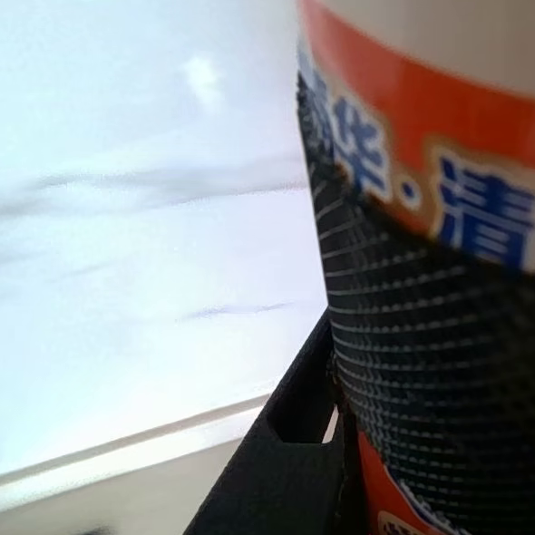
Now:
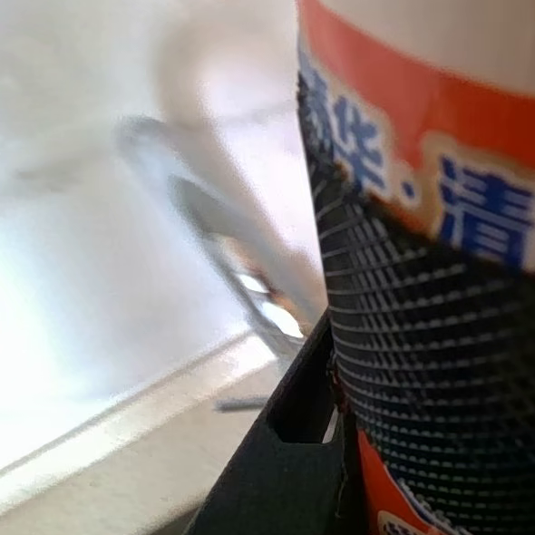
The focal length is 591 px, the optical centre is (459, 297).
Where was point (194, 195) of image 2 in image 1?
out of view
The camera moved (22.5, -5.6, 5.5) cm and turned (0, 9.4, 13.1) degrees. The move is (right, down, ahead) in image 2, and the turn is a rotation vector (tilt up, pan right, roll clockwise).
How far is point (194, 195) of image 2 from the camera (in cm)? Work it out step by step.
Match in image 1: out of view, so can't triangulate
Depth ≈ 43.4 cm
